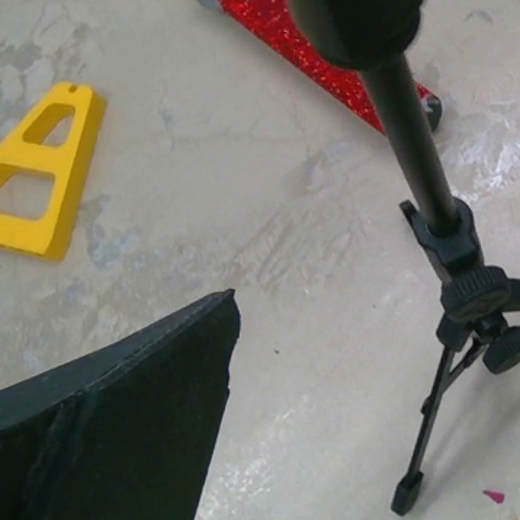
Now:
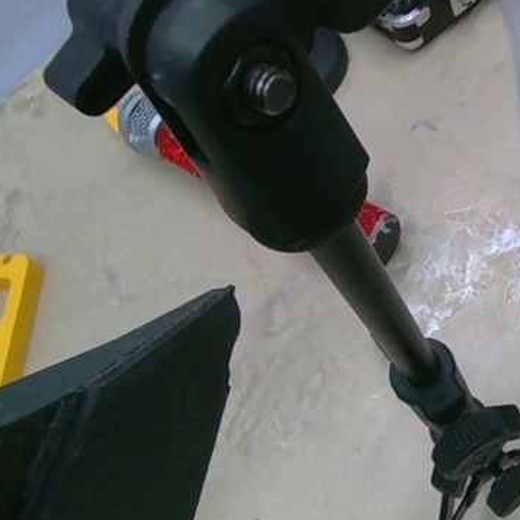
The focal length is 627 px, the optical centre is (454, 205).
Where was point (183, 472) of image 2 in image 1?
on the gripper
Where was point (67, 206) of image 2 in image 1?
[130, 47]
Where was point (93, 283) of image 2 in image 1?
[149, 122]
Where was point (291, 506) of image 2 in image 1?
[308, 343]
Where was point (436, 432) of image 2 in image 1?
[446, 279]
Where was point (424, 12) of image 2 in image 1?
out of view
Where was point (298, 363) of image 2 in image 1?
[329, 222]
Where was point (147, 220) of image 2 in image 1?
[203, 70]
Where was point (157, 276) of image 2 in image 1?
[208, 124]
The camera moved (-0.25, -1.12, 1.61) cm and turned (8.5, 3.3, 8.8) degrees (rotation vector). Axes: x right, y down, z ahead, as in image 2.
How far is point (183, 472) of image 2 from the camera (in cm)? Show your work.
Same point in image 1: it moves with the camera, so can't triangulate
Depth: about 11.8 cm
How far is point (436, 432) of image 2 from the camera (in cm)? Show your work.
Same point in image 1: (446, 279)
Lens distortion: small
Without the rotation = (446, 279) rotated by (-8.5, -3.3, -8.8) degrees = (428, 379)
Shift in y = 379 - 432 = -53 px
Pixels from centre = 379 - 205 = 174 px
Depth = (focal length * move down - pixels from centre * move ahead) / shift = (627 * (-1.12) - 174 * 1.61) / (-53) = (-702.24 - 280.14) / (-53) = -982.38 / (-53) = 18.5 cm
